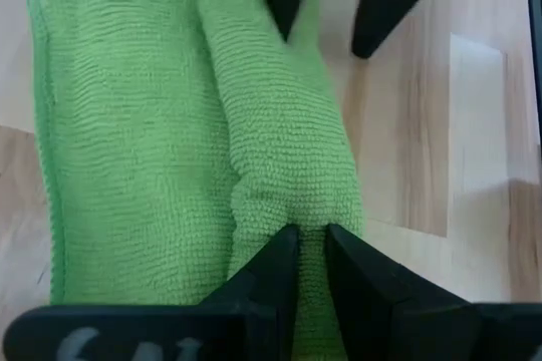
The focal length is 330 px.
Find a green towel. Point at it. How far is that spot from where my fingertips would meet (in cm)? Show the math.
Where the fingertips would meet: at (308, 241), depth ≈ 11.0 cm
Green towel: at (196, 154), depth ≈ 11.0 cm
Forward = object depth − fingertip depth = 11.0 − 11.0 = 0.0 cm
Right of the fingertips ≈ -3.8 cm
Down from the fingertips ≈ -2.9 cm
Straight-line distance = √(forward² + right² + down²) = √(0.0² + (-3.8)² + (-2.9)²) = 4.8 cm
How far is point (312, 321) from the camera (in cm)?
9.8
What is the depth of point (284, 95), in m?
0.110
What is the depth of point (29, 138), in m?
0.104
